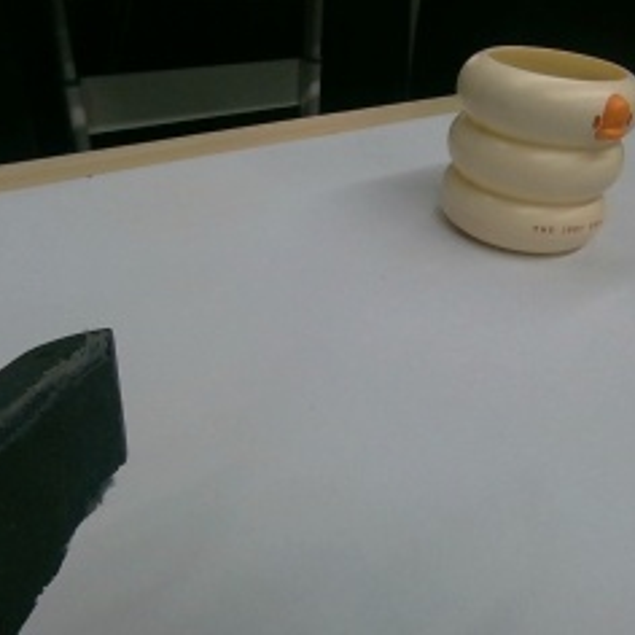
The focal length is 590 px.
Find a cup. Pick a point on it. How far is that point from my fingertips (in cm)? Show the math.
Where the fingertips would meet: pixel (405, 350), depth ~ 11.4 cm
Cup: pixel (550, 100), depth ~ 29.3 cm
Ahead = object depth - fingertip depth = 29.3 - 11.4 = 17.9 cm
Right of the fingertips ~ 8.8 cm
Down from the fingertips ~ -11.4 cm
Distance = sqrt(ahead**2 + right**2 + down**2) = sqrt(17.9**2 + 8.8**2 + (-11.4)**2) = 23.0 cm
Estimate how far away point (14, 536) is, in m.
0.063
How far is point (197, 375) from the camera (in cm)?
24.0
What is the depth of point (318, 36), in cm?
178.2
